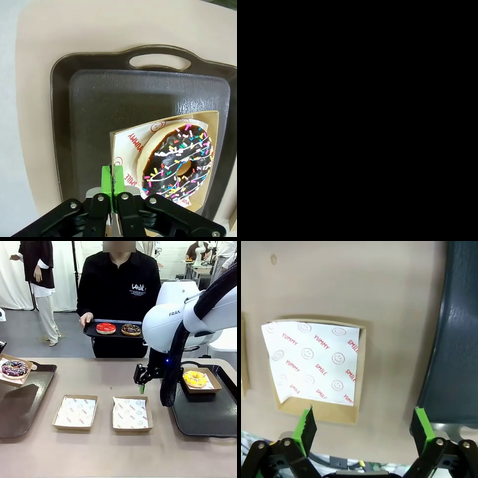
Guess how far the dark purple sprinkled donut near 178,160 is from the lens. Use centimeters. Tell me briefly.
15.8 cm from the camera.

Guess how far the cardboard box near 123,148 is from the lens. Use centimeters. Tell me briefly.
15.2 cm from the camera.

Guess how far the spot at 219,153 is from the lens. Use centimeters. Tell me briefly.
27.4 cm from the camera.

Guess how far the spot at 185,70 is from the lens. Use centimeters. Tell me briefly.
23.8 cm from the camera.

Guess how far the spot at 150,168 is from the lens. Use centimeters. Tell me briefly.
15.4 cm from the camera.

